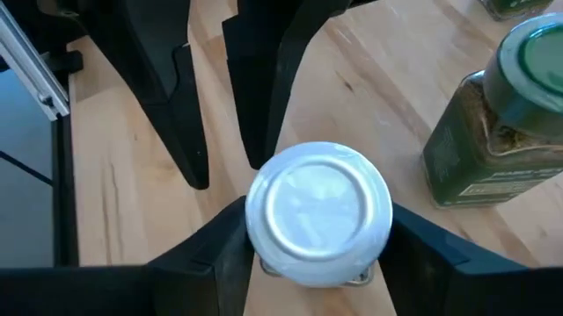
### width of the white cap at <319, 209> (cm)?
About 4.3 cm across.

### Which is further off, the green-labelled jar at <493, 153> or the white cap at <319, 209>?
The green-labelled jar, by depth.

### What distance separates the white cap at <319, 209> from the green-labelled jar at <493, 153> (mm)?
That's roughly 79 mm.

